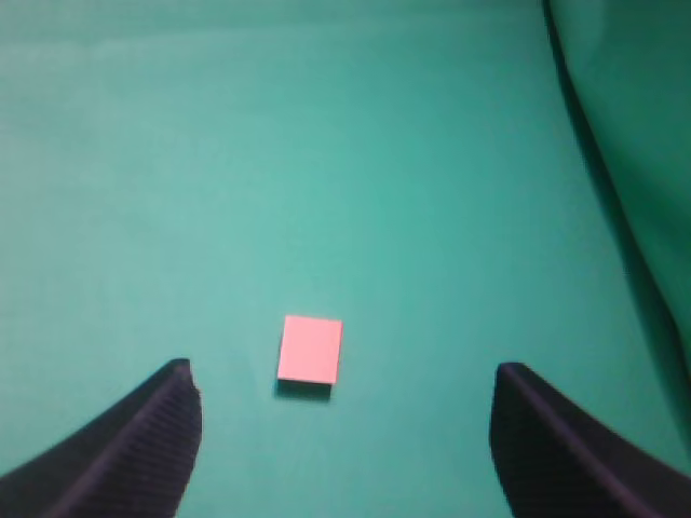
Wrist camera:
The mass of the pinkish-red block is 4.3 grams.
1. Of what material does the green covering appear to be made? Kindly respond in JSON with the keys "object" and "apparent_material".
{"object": "green covering", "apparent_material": "fabric"}
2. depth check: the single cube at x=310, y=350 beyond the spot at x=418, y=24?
no
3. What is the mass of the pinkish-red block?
4.3 grams
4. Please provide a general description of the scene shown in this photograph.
A small pinkish-red block rests on a plain green surface. Two dark, blurred gripper fingers extend into view from the lower left and lower right corners. On the right side, the green material appears to form a fold or raised edge with a dark shadow alongside it.
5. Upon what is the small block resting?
The small block is resting on the green surface.
